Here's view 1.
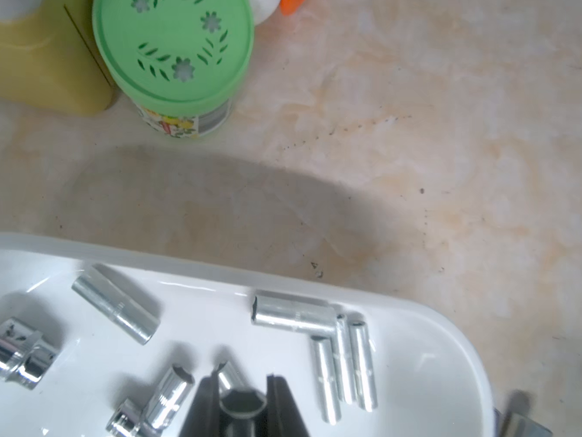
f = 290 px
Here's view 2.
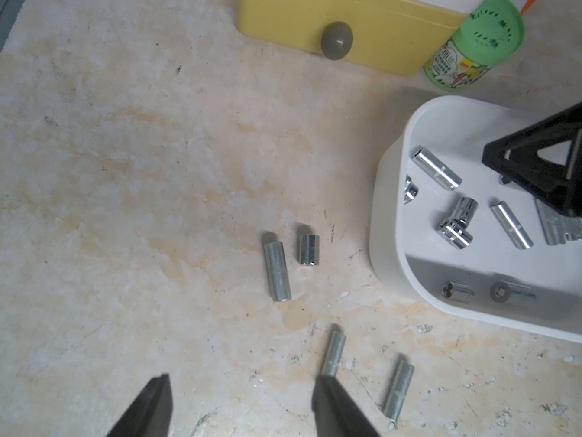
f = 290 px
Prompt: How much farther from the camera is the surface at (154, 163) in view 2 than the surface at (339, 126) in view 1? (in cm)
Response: 6.0 centimetres

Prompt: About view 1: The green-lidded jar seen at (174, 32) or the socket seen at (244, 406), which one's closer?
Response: the socket

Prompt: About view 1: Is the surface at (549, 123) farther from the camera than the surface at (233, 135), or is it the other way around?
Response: the surface at (549, 123)

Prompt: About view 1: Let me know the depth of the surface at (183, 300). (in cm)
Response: 15.7 centimetres

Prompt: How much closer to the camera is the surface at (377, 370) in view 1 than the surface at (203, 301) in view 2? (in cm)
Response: 5.6 centimetres

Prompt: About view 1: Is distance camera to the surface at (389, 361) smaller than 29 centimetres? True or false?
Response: true

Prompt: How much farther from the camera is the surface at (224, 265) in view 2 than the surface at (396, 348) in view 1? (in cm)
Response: 7.6 centimetres

